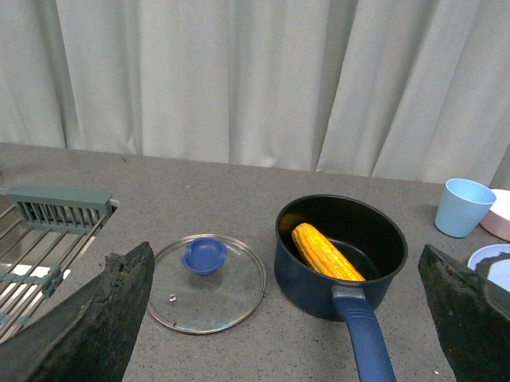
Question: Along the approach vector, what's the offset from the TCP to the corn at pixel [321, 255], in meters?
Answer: The corn at pixel [321, 255]: 0.240 m.

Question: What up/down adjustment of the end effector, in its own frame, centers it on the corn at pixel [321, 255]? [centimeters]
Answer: Move 20.6 cm down.

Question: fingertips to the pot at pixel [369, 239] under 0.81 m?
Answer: yes

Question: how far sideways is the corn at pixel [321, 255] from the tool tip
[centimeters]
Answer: Something like 7.7 cm right.

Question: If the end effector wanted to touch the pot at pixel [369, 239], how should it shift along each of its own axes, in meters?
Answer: Go 0.162 m right, 0.226 m down and 0.299 m forward.

